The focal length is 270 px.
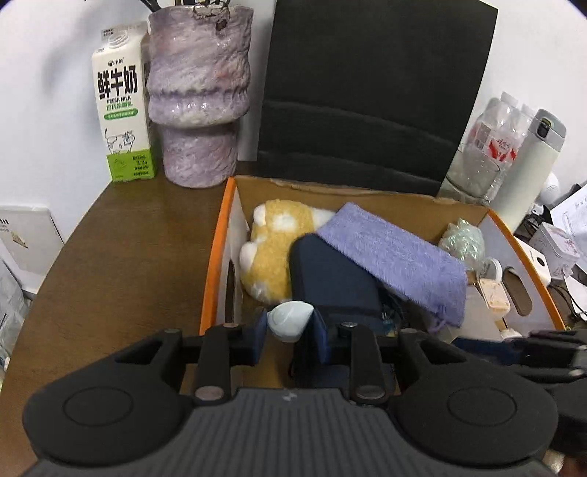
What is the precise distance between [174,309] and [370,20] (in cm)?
35.1

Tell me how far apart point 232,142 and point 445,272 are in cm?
29.9

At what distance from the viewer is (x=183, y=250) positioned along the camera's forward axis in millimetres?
274

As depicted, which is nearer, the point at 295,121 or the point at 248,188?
the point at 248,188

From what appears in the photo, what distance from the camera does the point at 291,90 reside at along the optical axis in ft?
0.876

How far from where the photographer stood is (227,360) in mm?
77

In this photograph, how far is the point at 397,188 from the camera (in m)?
0.347

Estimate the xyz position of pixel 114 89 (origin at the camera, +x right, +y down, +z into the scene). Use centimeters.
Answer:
(-22.6, -20.0, 25.4)

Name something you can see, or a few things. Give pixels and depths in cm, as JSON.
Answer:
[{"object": "pale blob", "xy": [290, 321], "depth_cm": 14.9}]

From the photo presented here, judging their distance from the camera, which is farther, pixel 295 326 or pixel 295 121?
pixel 295 121

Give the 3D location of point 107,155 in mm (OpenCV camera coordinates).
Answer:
(-265, -130, 315)

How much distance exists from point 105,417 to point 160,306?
0.198 meters

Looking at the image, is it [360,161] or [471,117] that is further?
[471,117]

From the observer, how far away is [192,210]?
1.053 ft

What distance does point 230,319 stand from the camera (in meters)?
0.186

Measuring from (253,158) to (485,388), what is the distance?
410mm

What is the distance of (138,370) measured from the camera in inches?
2.46

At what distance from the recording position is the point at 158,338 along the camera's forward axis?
0.088 meters
